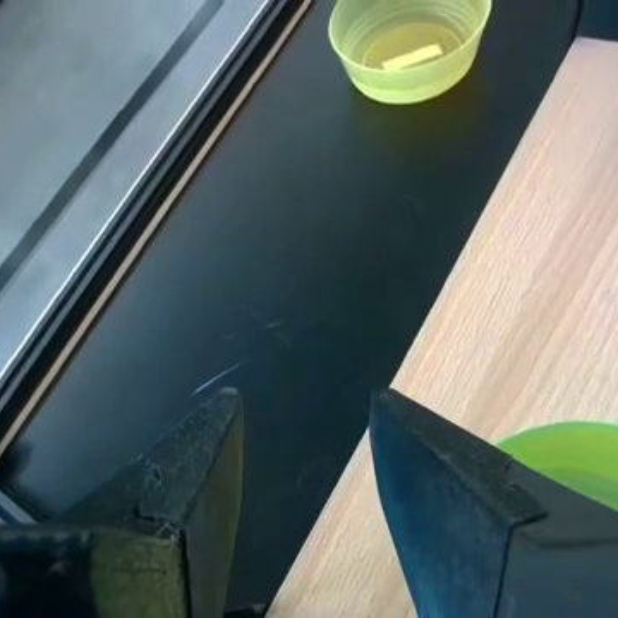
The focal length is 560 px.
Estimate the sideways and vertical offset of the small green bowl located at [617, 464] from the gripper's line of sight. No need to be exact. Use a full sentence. To face the small green bowl located at [617, 464] head-on, the hand should translate 14 centimetres right and 8 centimetres down.
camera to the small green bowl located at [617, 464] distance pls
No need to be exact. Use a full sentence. From the viewpoint of this photo, the small green bowl located at [617, 464] is 23 centimetres away.
